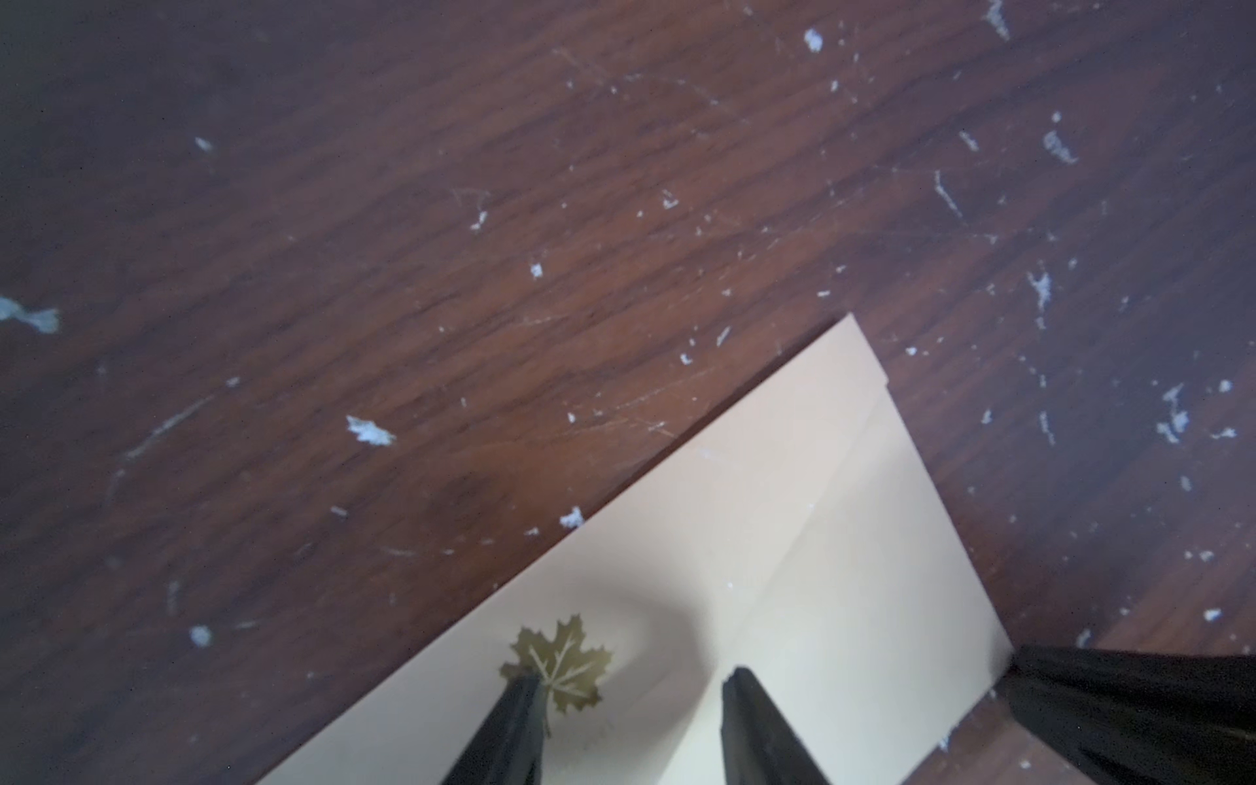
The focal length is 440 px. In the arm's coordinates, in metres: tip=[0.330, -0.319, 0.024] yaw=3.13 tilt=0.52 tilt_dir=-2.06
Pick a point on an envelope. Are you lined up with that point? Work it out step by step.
Envelope: pixel (778, 557)
Where the gripper would land: (622, 649)
Error right in the image ≈ 0.039 m
Error up in the image ≈ 0.016 m
Image right, in the arm's axes = (cos(yaw), sin(yaw)) = (cos(3.13), sin(3.13)) = (-1.000, 0.012)
Image up, in the arm's axes = (-sin(yaw), cos(yaw)) = (-0.012, -1.000)
Move = error right · image right + error up · image up = 0.039 · (-1.000, 0.012) + 0.016 · (-0.012, -1.000) = (-0.039, -0.016) m
New position = tip + move = (0.330, -0.319) + (-0.039, -0.016) = (0.291, -0.335) m
Length of the move = √((-0.039)² + (-0.016)²) = 0.042 m
Lined up (within 0.02 m)? 0.042 ≥ 0.02, so no
